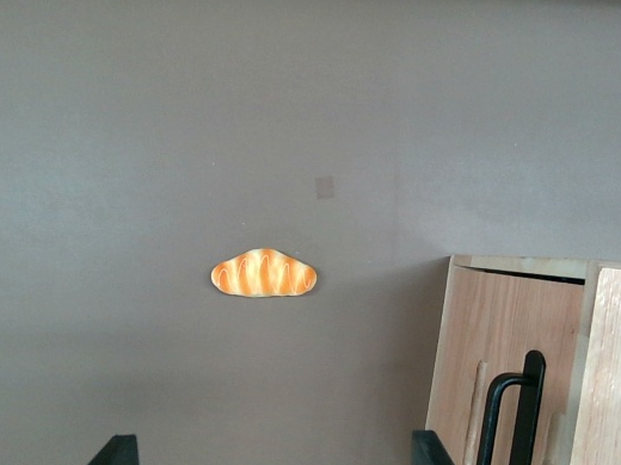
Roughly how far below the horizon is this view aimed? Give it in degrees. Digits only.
88
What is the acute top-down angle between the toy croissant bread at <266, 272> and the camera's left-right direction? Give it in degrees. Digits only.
0
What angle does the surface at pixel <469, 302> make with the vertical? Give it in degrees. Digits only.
1
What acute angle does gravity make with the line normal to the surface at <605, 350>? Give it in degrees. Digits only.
1
